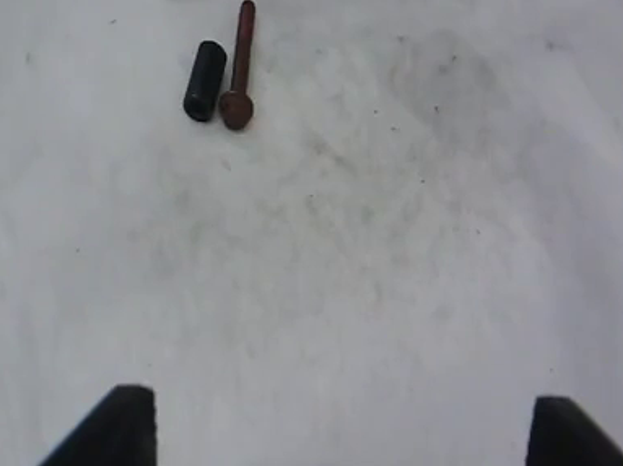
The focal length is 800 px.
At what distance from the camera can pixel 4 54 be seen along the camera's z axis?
15.56 inches

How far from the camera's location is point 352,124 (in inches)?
16.74

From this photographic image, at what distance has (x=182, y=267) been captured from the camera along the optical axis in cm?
37.3

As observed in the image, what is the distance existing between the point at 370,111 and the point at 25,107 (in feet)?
0.57

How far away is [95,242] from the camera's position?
1.205ft

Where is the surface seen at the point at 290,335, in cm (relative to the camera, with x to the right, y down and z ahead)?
(-1.0, 4.7, 37.1)

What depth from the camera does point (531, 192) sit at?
433mm

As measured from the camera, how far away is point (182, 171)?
1.287 feet

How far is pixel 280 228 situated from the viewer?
15.44 inches

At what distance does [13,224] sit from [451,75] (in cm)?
24.6

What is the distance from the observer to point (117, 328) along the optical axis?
0.35 metres

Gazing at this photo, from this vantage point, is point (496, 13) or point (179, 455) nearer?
point (179, 455)

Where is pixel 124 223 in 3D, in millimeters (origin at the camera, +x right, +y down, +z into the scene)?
(-86, -5, 375)

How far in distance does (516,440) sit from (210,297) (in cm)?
15.6

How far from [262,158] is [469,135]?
0.12m

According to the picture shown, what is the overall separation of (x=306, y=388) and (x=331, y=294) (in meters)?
0.05

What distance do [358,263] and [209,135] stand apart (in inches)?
3.88

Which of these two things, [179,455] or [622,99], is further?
[622,99]

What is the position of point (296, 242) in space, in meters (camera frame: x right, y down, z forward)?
(-0.007, 0.005, 0.391)

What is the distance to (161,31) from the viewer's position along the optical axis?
0.42m
